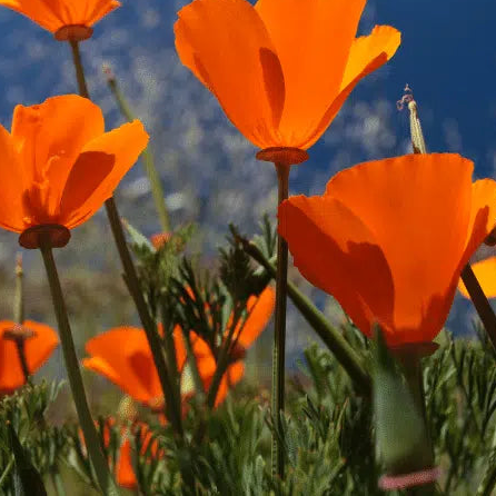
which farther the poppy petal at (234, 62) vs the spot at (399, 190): The poppy petal at (234, 62)
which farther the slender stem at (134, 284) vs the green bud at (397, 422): The slender stem
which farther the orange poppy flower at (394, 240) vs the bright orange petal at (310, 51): The bright orange petal
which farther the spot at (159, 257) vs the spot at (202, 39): The spot at (159, 257)
